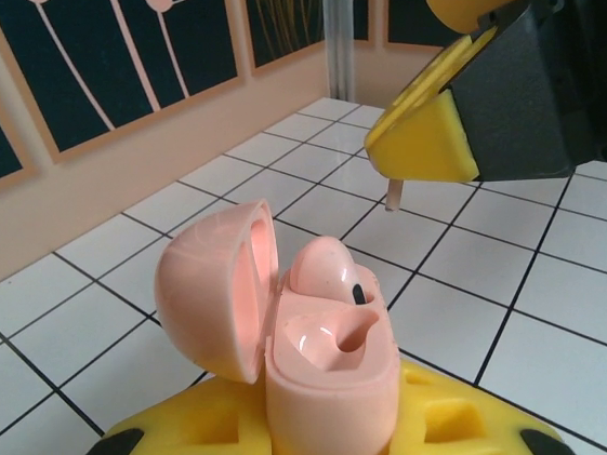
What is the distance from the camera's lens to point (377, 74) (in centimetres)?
87.4

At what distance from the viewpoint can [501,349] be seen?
37.0cm

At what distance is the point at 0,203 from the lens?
0.48m

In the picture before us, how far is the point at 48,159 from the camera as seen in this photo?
1.674 feet

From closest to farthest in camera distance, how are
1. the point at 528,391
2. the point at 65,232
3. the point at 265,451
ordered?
the point at 265,451, the point at 528,391, the point at 65,232

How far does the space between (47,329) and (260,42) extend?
1.763 ft

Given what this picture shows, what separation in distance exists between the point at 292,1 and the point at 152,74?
1.045ft

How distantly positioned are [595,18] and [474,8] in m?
0.66

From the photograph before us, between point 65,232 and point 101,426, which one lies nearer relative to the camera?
point 101,426

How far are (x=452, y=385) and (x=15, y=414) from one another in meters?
0.42

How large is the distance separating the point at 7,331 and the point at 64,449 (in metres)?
0.17

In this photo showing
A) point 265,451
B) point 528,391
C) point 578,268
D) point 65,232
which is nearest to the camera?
point 265,451

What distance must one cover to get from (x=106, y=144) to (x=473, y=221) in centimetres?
47.8

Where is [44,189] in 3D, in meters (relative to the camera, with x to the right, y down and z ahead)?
(-0.309, -0.045, 0.518)

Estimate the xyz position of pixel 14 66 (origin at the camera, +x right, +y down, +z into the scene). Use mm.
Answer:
(-304, -170, 457)

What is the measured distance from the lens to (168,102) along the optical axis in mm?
616

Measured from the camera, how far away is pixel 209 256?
0.06 meters

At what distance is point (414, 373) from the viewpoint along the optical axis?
0.08m

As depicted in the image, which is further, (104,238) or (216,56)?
(216,56)

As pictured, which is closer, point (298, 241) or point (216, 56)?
point (298, 241)

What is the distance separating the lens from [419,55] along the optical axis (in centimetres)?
80.1

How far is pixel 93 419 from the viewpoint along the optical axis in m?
0.35

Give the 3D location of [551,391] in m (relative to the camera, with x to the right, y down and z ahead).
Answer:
(0.199, 0.132, 0.334)
